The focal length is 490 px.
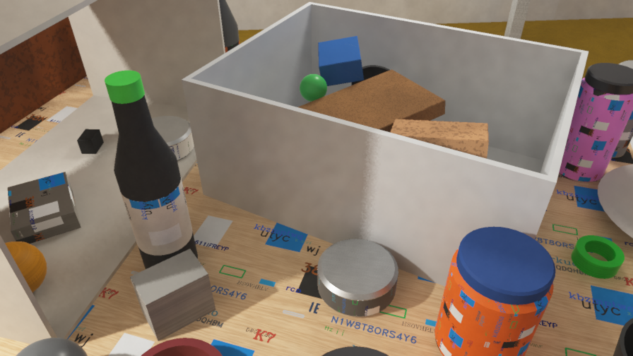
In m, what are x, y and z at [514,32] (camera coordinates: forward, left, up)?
(2.676, -1.079, 0.795)

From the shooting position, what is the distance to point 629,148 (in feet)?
2.445

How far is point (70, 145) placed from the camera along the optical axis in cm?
74.6

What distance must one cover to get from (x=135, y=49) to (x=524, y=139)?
2.025ft

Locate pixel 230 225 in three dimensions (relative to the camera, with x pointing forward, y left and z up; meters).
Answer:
(0.614, 0.107, -0.060)

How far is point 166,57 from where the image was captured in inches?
31.02

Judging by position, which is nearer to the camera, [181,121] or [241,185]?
[241,185]

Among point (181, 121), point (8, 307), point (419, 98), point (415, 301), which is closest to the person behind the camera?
point (8, 307)

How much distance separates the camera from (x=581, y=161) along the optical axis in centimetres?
65.7

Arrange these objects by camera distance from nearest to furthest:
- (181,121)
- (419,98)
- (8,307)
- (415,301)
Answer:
(8,307), (415,301), (419,98), (181,121)

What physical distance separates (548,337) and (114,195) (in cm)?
54.3

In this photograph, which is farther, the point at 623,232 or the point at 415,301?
the point at 623,232

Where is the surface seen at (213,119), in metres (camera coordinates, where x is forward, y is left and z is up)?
(0.569, 0.120, 0.068)

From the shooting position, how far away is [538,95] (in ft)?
2.192

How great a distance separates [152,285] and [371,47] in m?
0.477

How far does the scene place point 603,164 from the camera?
657 millimetres

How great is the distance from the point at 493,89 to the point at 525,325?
39.3 centimetres

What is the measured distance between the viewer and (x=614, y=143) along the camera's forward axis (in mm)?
640

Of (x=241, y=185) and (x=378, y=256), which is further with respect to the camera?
(x=241, y=185)

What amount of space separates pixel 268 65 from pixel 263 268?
298mm

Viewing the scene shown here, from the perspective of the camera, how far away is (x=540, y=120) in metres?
0.686

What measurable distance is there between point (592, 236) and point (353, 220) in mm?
280

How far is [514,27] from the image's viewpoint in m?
2.663
